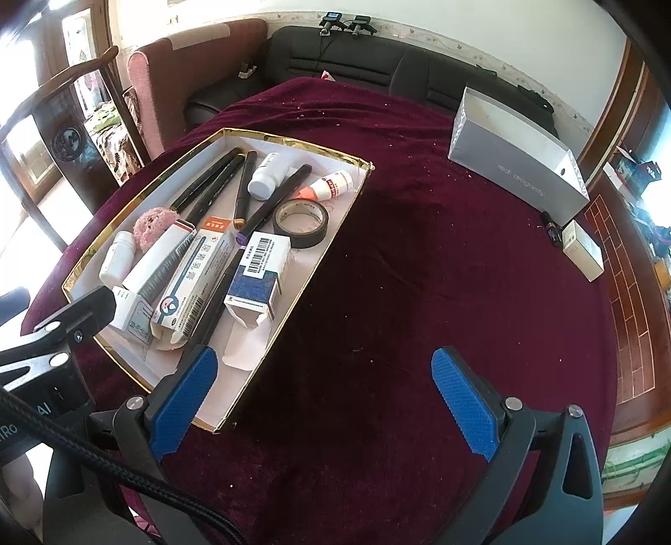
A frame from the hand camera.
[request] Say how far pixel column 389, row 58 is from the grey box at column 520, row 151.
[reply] ~1130 mm.
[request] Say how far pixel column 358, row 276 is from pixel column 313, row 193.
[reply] ~107 mm.
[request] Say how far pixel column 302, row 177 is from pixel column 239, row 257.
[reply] ~137 mm.
